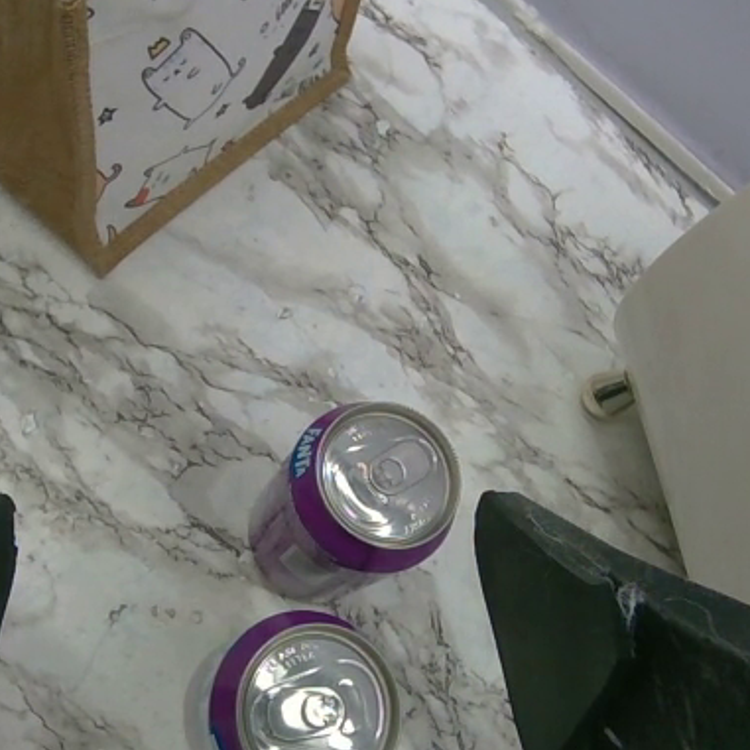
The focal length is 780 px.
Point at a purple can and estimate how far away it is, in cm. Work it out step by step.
Location: (359, 506)
Edges: (323, 416), (379, 575)
Span in pixels = sqrt((379 - 323)**2 + (575 - 416)**2) = 169 px
Physical span ~ 6.0 cm
Distance from the camera = focal length * physical span / span in pixels = 780 * 6.0 / 169 = 27.7 cm
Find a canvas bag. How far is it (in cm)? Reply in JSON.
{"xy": [109, 71], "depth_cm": 29.8}
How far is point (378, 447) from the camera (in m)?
0.279
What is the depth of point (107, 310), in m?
0.400
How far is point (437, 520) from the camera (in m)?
0.275
